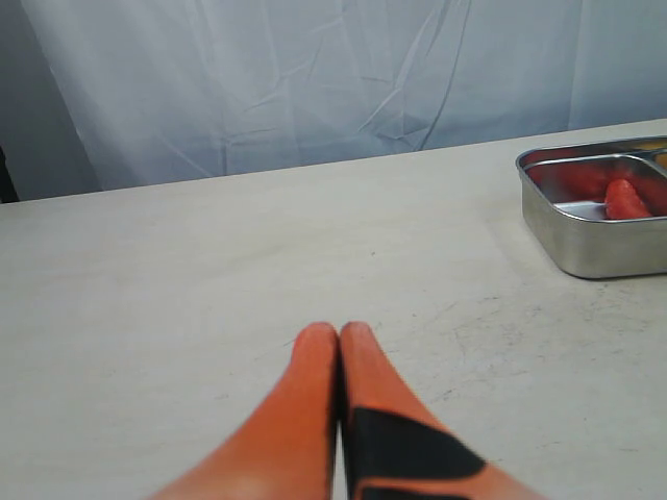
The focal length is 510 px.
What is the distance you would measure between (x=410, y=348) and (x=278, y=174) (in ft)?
1.221

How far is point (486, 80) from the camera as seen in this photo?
74.7 cm

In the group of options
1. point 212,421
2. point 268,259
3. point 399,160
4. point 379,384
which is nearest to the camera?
point 379,384

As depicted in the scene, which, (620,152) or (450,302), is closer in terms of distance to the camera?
(450,302)

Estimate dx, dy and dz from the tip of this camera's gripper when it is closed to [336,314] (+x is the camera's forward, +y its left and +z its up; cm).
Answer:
(31.5, -0.2, -4.2)

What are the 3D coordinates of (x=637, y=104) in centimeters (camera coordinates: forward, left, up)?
(78.9, -46.4, 18.6)

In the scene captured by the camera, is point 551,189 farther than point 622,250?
Yes

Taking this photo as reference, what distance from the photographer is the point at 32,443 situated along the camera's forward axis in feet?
1.161

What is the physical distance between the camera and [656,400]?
1.089 ft

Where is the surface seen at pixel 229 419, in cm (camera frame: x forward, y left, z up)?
(35.3, 7.0, -13.2)

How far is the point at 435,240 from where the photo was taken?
51.8cm

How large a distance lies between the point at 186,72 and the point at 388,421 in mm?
707

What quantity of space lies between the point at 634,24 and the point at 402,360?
63.0 cm

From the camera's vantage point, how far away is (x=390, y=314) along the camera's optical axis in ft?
1.403

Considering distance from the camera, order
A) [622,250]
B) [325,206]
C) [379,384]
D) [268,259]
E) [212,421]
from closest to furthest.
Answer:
[379,384], [212,421], [622,250], [268,259], [325,206]

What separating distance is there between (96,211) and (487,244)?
0.474m

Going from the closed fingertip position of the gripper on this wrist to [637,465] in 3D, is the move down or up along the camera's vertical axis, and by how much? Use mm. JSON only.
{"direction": "down", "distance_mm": 105}

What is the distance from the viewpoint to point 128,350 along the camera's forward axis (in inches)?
16.65

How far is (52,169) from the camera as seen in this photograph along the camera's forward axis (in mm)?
771

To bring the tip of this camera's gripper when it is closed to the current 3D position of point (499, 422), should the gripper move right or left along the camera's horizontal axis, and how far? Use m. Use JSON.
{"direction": "right", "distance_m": 0.105}

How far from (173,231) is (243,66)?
264 mm

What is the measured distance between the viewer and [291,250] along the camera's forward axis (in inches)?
20.69

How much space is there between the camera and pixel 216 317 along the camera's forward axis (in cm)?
44.6

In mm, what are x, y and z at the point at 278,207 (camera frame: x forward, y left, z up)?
(610, 64, 22)

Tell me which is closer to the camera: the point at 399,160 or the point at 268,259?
the point at 268,259

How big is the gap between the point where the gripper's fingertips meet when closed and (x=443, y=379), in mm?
266

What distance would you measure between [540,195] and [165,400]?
1.135 feet
